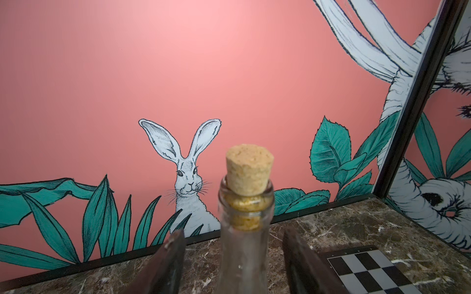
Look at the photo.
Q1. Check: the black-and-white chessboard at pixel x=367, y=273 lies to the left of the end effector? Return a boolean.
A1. False

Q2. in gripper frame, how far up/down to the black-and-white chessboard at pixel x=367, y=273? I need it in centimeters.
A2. Down 27.0 cm

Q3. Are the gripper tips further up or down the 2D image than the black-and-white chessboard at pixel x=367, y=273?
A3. Up

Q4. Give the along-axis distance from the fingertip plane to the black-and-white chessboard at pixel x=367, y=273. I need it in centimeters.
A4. 11.6 cm

